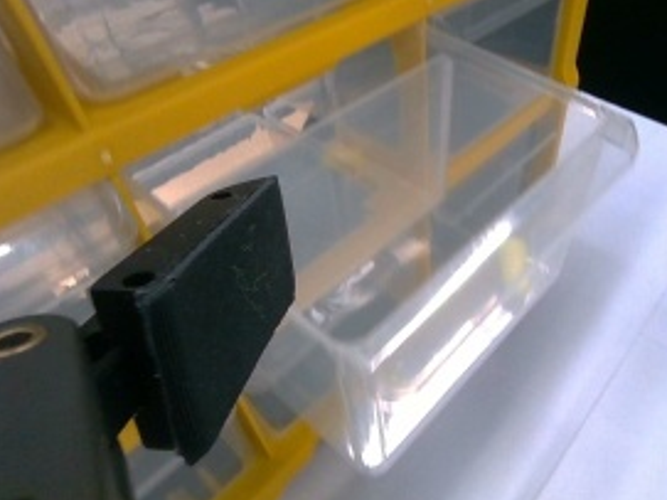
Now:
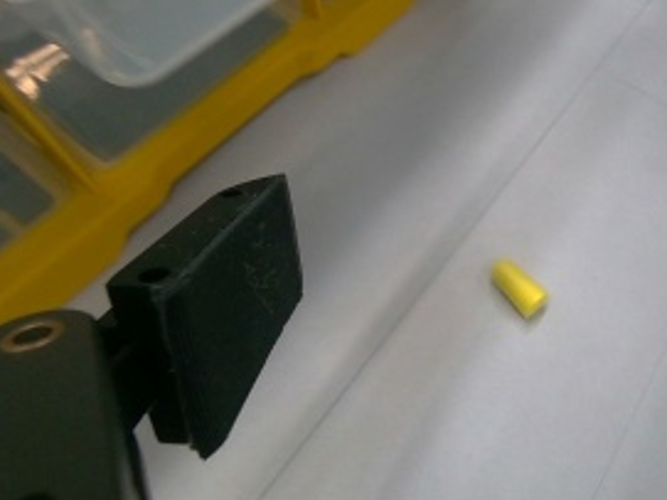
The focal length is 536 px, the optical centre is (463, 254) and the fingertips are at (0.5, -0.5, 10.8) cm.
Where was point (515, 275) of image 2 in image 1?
out of view
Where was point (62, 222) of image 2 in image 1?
[247, 482]
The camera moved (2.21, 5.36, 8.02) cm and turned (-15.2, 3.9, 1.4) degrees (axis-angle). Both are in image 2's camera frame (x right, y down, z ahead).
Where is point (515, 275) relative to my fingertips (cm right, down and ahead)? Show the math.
In image 1: out of view, so can't triangulate
Depth: about 20.8 cm
Right of the camera = (x - centre x) * depth / focal length = (515 - 463) * 20.8 / 536 = 2.0 cm
Down from the camera = (y - centre y) * depth / focal length = (275 - 254) * 20.8 / 536 = 0.8 cm
Offset = (right, down, depth) - fingertips = (2.0, 0.8, 20.8) - (0.5, -0.5, 10.8) = (1.5, 1.3, 10.0) cm
If I closed now, would that point be between the fingertips? no
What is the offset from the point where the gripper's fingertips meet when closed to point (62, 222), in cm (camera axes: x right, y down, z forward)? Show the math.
In image 1: (247, 482)
Lens distortion: small
Without the rotation = (247, 482) rotated by (15.2, -3.9, -1.4) degrees = (225, 337)
Parallax in x = 225 - 62 = 163 px
Pixels from centre = 225 - 463 = -238 px
Depth = (focal length * move right - pixels from centre * move ahead) / parallax = (536 * 2.21 - (-238) * 8.02) / 163 = (1184.56 - (-1908.76)) / 163 = 3093.32 / 163 = 19.0 cm
Right of the camera: about -14.4 cm
Down from the camera: about -1.1 cm
Offset = (right, down, depth) - fingertips = (-14.4, -1.1, 19.0) - (0.5, -0.5, 10.8) = (-14.9, -0.6, 8.2) cm
If I closed now, would that point be between the fingertips? no
